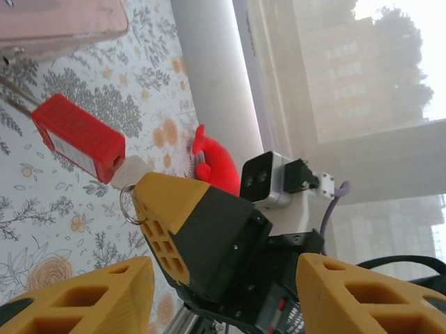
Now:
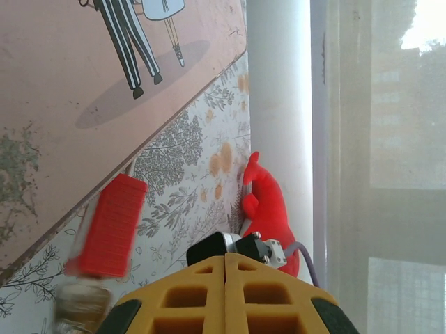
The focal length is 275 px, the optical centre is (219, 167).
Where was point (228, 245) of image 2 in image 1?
moved
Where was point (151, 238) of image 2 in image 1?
[101, 197]
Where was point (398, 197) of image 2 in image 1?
[338, 144]
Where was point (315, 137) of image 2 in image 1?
[256, 105]
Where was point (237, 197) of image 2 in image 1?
[191, 167]
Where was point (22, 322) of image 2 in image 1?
out of view
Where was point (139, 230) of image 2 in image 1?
[87, 190]
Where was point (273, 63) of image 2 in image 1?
[207, 45]
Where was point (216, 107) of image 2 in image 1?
[151, 87]
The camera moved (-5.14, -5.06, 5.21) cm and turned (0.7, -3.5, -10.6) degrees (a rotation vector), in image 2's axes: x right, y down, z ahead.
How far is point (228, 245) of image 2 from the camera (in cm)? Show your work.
Match in image 1: it moved, so can't triangulate
Estimated depth ≈ 19.7 cm
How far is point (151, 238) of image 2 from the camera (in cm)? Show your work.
Match in image 1: (101, 197)
Lens distortion: small
Corrected for the turn = (101, 197) rotated by (-0.7, 3.5, 10.6) degrees = (117, 179)
Shift in y = 179 - 238 = -59 px
Pixels from centre = 179 - 167 = 12 px
Depth = (focal length * move down - pixels from centre * move ahead) / shift = (275 * (-5.06) - 12 * 5.21) / (-59) = (-1391.5 - 62.52) / (-59) = -1454.02 / (-59) = 24.6 cm
